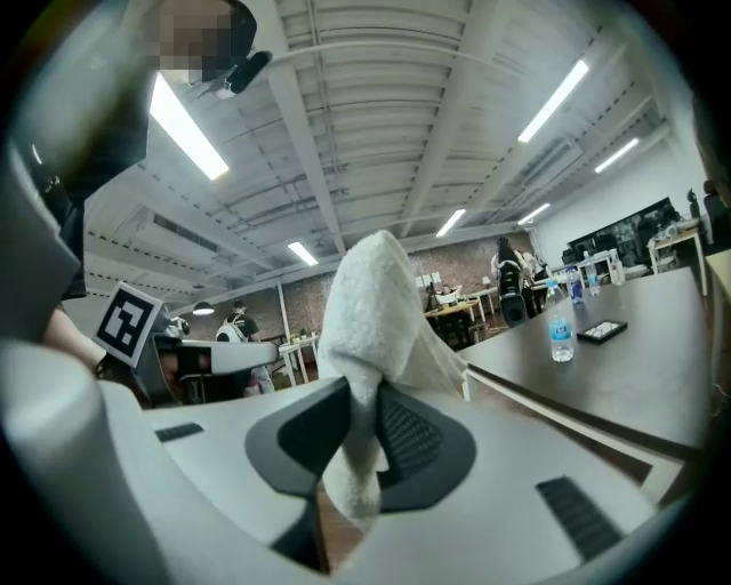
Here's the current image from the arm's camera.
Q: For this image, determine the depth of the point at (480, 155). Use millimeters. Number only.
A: 2123
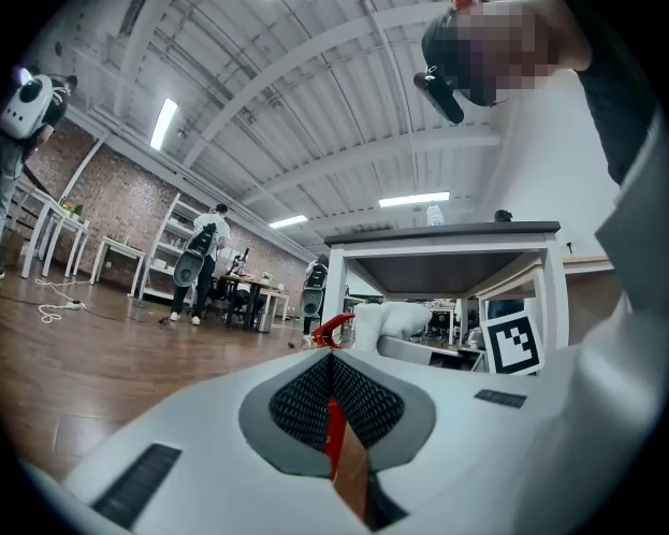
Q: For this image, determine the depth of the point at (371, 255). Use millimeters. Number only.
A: 518
